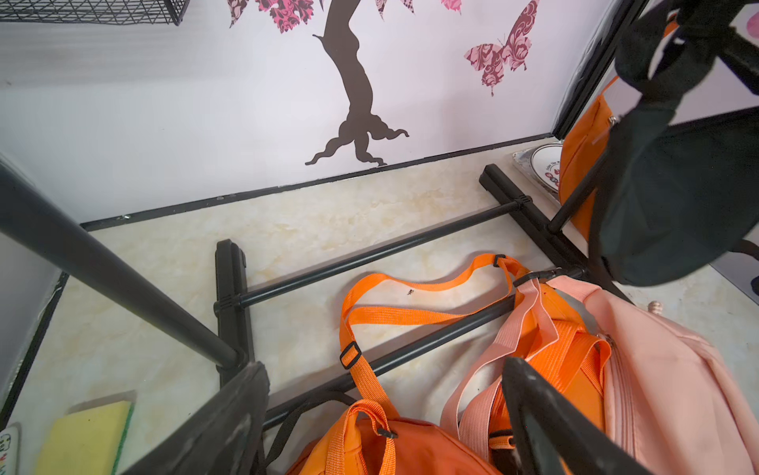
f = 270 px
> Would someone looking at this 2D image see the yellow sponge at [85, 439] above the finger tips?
no
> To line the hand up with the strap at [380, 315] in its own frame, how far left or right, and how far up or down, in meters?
left: 0.002 m; down: 0.206 m
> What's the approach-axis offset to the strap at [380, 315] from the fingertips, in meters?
0.242 m
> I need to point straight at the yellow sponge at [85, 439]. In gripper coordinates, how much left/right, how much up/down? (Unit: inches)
left: 13.1 in; down: 9.6 in
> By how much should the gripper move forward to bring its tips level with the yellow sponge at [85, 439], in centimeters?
10.3 cm
